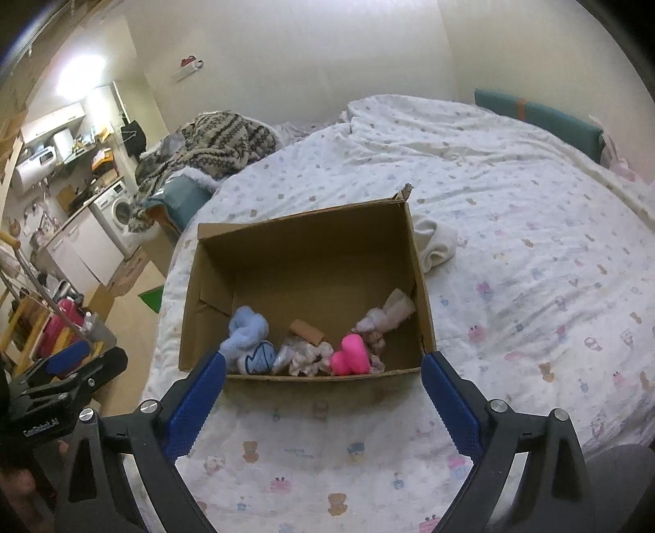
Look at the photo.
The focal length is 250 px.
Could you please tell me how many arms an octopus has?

Eight arms

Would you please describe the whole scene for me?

A cardboard container holding a few soft-looking blue, pink, tan and pale items rests on a bed with a white patterned cover. Black gripper jaws with blue pads reach in from the bottom of the view. In the background on the left there is a kitchen area with white cabinets and a washing machine.

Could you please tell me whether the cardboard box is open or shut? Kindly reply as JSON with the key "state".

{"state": "open"}

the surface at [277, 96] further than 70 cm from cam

yes

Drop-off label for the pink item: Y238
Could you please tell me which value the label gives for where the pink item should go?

The label gives Y238 for the pink item.

